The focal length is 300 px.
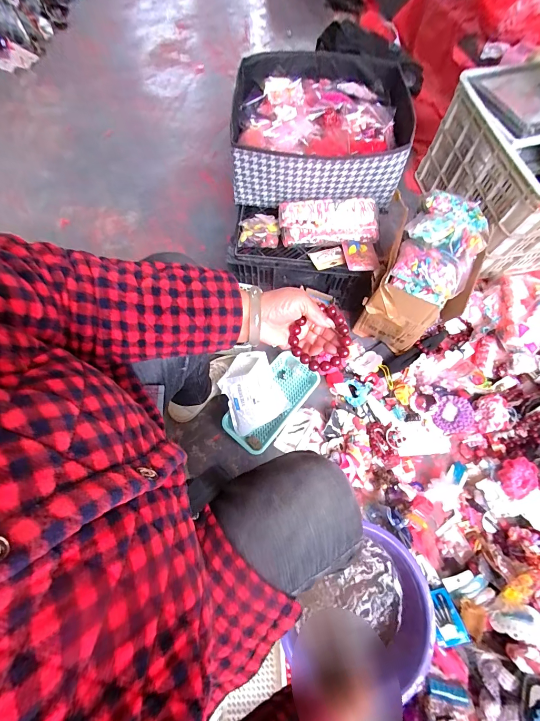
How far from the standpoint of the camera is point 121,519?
18.7 centimetres

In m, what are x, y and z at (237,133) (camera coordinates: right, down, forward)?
(-0.077, -0.541, 0.723)

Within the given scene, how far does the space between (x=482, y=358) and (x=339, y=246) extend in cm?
52.0

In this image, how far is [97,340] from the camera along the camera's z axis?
0.310 metres

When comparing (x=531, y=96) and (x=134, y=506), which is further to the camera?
(x=531, y=96)

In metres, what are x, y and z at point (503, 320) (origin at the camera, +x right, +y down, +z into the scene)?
(0.627, -0.107, 0.811)

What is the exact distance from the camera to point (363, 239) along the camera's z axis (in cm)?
73.2

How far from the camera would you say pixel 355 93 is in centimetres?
74.1

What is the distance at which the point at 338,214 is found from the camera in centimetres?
70.6

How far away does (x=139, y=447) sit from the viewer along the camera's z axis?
0.236 meters

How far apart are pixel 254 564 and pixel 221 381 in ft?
1.442

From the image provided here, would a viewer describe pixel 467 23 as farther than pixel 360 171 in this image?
Yes

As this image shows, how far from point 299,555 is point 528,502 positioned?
0.715 m

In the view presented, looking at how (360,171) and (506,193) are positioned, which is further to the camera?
(506,193)

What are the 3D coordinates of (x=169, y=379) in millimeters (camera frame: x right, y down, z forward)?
(-151, 29, 455)

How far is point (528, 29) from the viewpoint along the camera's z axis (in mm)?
976

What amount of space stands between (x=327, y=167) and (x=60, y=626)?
2.515 feet

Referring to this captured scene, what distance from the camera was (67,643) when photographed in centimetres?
13.7

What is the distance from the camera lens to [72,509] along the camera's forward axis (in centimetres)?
15.5

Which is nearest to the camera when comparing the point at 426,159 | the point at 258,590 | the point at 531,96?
the point at 258,590

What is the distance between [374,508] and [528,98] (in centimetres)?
108.8

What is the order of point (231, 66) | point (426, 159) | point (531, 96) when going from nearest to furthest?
point (531, 96)
point (426, 159)
point (231, 66)

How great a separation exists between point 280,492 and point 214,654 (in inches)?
6.03
